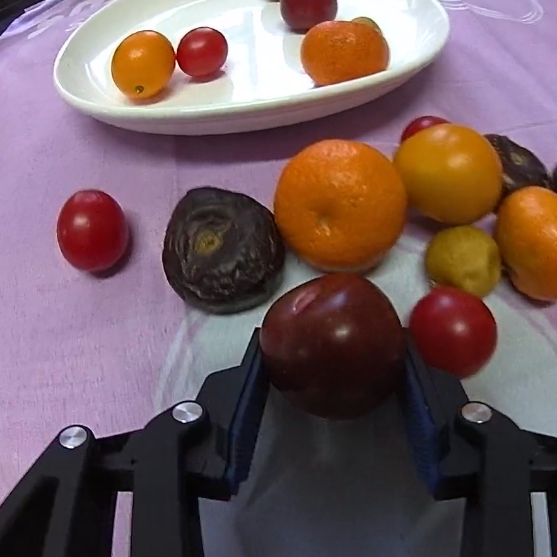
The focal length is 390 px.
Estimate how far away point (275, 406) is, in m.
0.117
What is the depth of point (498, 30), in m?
0.262
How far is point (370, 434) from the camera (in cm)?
11.2
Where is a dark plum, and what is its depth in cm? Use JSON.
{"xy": [332, 344], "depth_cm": 9.1}
